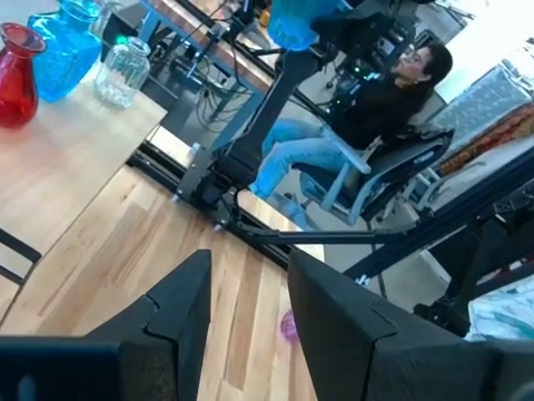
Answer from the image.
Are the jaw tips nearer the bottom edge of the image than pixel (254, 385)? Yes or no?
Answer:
No.
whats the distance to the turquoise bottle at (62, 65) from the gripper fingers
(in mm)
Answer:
Something like 418 mm.
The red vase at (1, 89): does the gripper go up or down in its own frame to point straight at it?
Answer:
Move up.
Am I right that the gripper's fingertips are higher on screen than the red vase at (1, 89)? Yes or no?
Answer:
No.
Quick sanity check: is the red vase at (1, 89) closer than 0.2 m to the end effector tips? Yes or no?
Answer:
No
